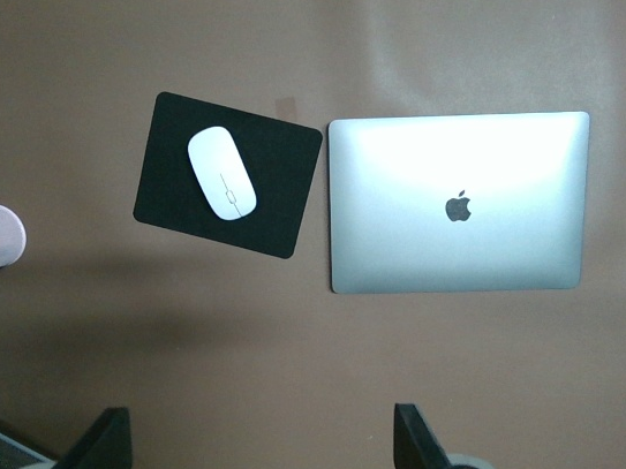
the depth at the silver-grey laptop?
The silver-grey laptop sits about 53.4 centimetres away.
Need the left-right offset of the silver-grey laptop wrt the fingertips.
20.6 centimetres to the right, more or less.
From the hand camera, give the silver-grey laptop's vertical offset from the gripper centerline.
A correction of 8.3 centimetres up.
